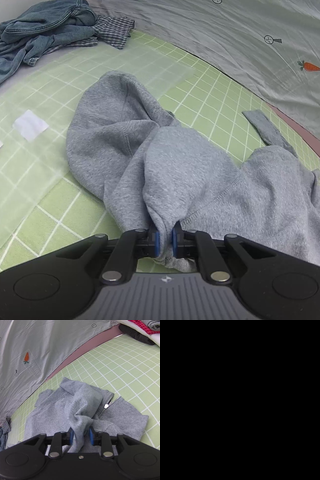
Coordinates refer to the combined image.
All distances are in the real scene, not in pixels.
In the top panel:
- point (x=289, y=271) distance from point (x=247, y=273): 18mm
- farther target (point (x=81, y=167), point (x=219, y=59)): point (x=219, y=59)
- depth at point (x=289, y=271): 48mm
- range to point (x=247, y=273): 53mm
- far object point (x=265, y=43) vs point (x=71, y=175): point (x=265, y=43)
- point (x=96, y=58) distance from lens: 345mm
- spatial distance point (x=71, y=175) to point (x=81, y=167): 26mm
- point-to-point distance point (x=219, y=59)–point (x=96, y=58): 352mm
